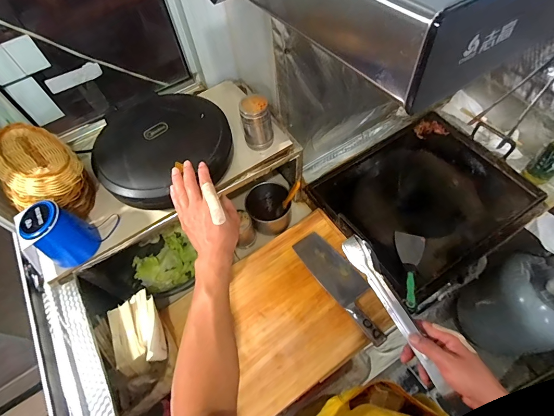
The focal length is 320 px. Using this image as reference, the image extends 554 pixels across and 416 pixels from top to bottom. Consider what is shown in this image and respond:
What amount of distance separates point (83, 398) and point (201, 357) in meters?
0.276

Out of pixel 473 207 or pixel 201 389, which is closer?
pixel 201 389

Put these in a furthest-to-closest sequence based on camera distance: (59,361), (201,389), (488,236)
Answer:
1. (488,236)
2. (59,361)
3. (201,389)

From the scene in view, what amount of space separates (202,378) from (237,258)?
1.584ft

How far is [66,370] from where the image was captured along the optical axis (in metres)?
0.569

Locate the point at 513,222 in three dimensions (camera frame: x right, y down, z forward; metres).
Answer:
(0.653, 0.041, 0.894)

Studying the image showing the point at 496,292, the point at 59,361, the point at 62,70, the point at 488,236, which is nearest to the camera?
the point at 59,361

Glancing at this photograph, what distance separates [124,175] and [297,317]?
49.9cm

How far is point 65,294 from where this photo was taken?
2.094 ft

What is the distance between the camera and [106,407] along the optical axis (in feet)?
1.746

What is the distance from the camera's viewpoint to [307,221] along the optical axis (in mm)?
911

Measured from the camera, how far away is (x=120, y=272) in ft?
2.683

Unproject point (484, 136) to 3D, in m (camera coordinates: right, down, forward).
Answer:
(0.668, -0.229, 1.039)

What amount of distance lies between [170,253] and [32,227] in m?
0.362

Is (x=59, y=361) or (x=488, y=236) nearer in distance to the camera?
(x=59, y=361)

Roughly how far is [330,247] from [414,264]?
0.216 metres

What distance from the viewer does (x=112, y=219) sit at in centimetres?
68.7

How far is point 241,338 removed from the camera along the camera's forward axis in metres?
0.758

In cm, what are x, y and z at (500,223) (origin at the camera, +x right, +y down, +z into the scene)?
(61.8, 4.2, 89.2)

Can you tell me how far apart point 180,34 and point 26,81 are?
0.358 meters

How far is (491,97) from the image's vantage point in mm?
1017

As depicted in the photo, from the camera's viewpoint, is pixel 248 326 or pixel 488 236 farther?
pixel 488 236

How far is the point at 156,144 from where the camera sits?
0.660 metres
